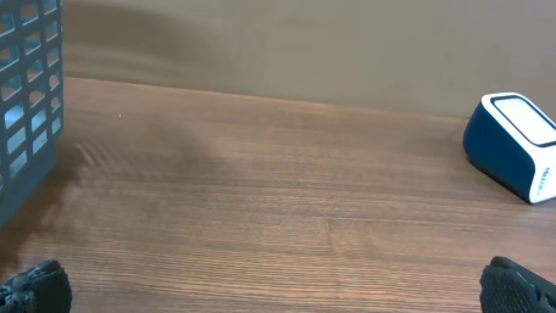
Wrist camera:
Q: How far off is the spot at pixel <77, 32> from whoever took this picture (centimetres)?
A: 57.1cm
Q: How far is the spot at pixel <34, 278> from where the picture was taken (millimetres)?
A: 76mm
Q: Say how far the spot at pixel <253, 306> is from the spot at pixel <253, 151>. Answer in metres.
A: 0.220m
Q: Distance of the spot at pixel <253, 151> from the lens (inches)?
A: 19.1in
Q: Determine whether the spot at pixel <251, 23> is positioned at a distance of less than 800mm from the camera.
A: yes
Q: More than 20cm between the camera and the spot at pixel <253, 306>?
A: yes
